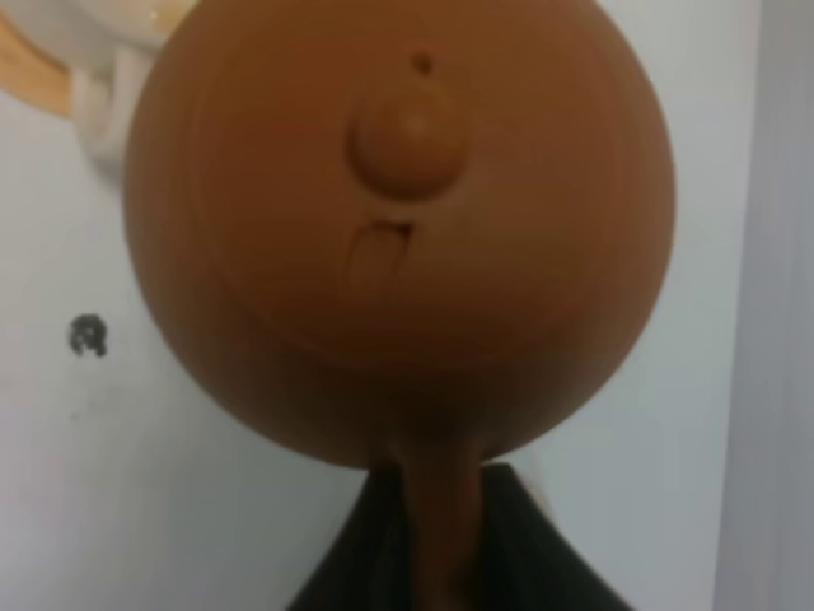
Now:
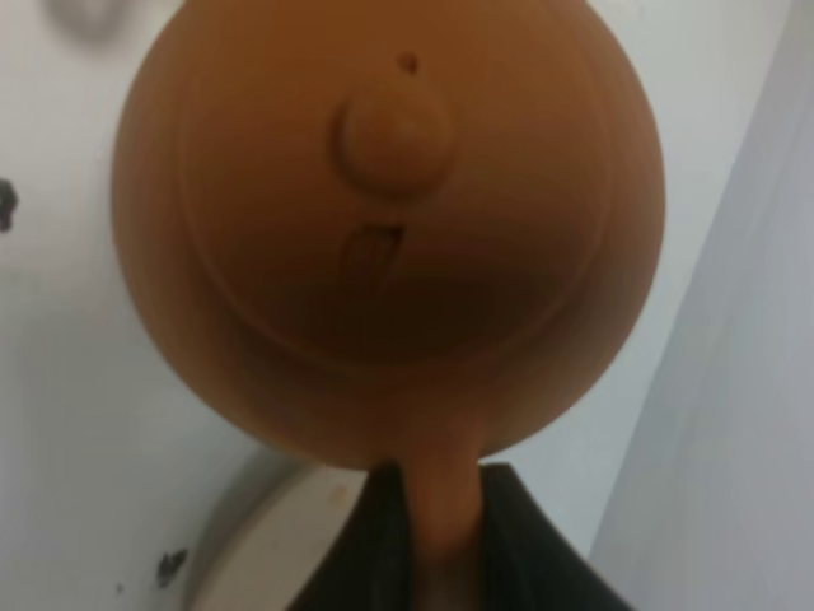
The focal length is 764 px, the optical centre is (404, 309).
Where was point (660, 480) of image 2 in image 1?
[774, 442]
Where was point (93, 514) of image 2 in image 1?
[229, 577]
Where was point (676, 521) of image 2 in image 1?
[800, 479]
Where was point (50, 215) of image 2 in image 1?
[136, 334]
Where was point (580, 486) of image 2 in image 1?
[690, 466]
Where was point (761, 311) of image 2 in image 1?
out of view
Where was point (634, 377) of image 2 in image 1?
[716, 348]
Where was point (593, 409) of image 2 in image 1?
[681, 388]
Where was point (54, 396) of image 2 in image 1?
[173, 482]
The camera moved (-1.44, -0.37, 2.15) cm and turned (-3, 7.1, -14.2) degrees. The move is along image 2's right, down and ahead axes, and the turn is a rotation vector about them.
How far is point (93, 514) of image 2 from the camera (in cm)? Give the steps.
Same point in image 1: (229, 577)
Lens distortion: small
Without the rotation = (229, 577) rotated by (3, -7.1, 14.2) degrees = (72, 479)
Disparity in y = 479 - 514 = -35 px
Pixels from centre = 479 - 309 = 170 px
Depth = (focal length × move down - pixels from centre × move ahead) / disparity = (764 × (-0.37) - 170 × 2.15) / (-35) = (-282.68 - 365.5) / (-35) = -648.18 / (-35) = 18.5 cm
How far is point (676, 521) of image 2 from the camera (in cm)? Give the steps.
Same point in image 1: (800, 479)
Lens distortion: small
Without the rotation = (800, 479) rotated by (3, -7.1, 14.2) degrees = (639, 505)
Disparity in x = 639 - 676 = -37 px
Pixels from centre = 639 - 404 = 235 px
Depth = (focal length × move right - pixels from centre × move ahead) / disparity = (764 × (-1.44) - 235 × 2.15) / (-37) = (-1100.16 - 505.25) / (-37) = -1605.41 / (-37) = 43.4 cm
